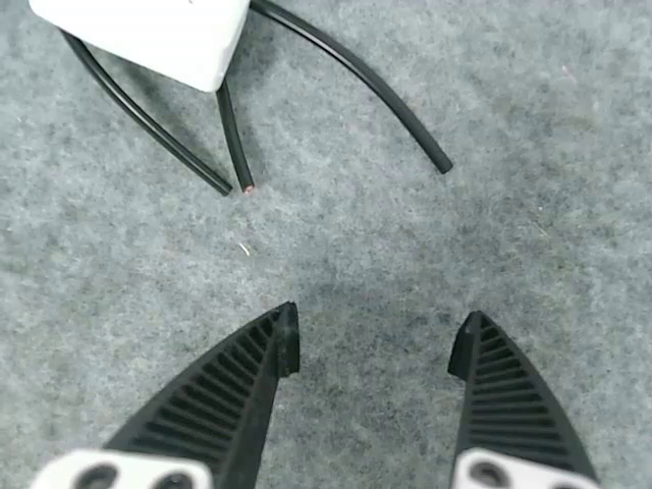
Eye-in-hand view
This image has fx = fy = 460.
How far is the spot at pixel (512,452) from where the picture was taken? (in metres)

0.080 metres.

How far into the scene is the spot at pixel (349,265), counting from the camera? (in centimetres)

13.6 centimetres.

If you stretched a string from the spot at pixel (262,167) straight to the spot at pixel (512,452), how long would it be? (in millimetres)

97 millimetres.

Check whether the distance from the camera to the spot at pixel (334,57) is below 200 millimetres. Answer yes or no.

Yes.

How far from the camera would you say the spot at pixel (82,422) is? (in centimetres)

12.6 centimetres.

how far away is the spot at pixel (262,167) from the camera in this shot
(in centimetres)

13.7 centimetres.

